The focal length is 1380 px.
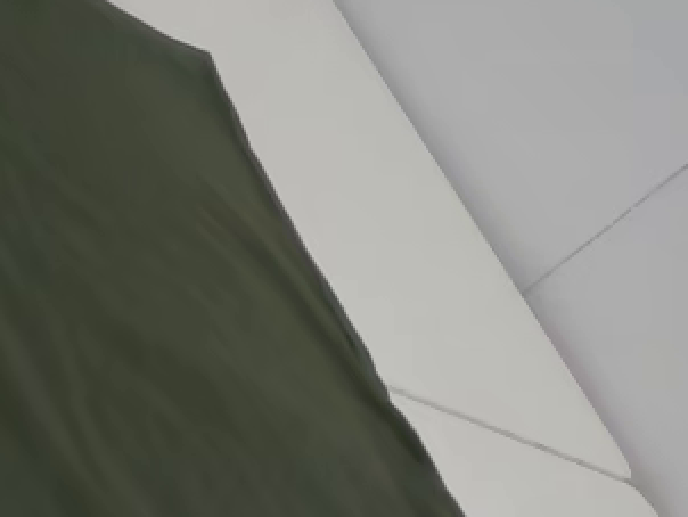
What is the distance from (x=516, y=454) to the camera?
0.798 m

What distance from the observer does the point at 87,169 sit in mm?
565

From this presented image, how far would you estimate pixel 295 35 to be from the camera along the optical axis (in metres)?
1.037

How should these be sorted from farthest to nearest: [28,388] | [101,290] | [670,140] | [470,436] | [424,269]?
[670,140] > [424,269] > [470,436] > [101,290] > [28,388]

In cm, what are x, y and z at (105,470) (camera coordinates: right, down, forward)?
(-7.4, 6.6, 42.7)

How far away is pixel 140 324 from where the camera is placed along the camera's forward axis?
0.512 metres

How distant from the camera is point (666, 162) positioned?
1.062 m

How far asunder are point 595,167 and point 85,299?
2.211 feet

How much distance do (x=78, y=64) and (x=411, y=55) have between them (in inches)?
24.13

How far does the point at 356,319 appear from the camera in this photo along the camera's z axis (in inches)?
28.56

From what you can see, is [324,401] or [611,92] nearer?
[324,401]

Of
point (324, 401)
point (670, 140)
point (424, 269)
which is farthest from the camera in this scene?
point (670, 140)

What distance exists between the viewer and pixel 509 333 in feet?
3.162

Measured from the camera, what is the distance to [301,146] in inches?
33.68

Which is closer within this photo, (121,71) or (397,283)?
(121,71)

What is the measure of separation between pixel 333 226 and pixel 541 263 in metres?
0.339

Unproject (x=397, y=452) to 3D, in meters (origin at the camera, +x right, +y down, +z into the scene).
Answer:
(0.024, 0.088, 0.628)

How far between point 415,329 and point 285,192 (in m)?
0.111

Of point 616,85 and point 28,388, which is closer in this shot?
point 28,388

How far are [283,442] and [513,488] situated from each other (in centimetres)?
24.6

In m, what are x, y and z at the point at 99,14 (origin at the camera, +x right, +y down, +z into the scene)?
(-0.121, -0.120, 0.687)

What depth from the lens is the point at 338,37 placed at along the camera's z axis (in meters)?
1.152

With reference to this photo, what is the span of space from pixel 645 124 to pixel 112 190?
0.611 metres
